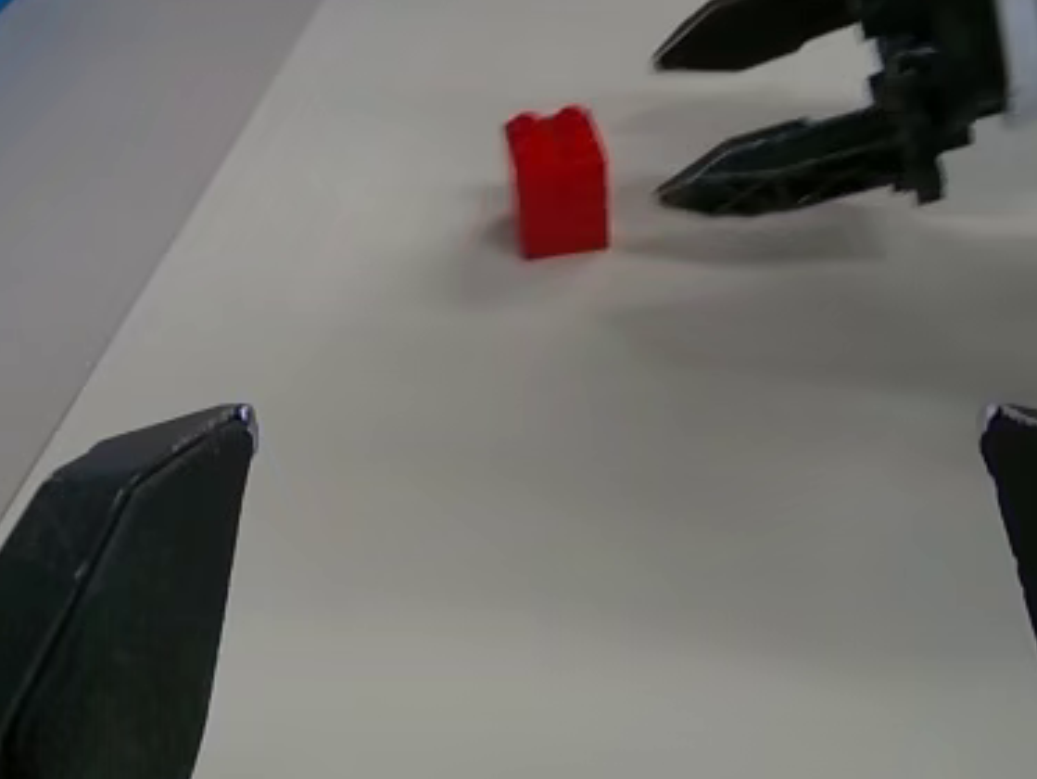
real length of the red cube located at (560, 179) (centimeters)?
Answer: 4.7cm
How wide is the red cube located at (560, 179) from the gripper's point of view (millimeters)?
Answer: 30mm
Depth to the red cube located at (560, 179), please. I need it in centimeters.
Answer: 34.7cm
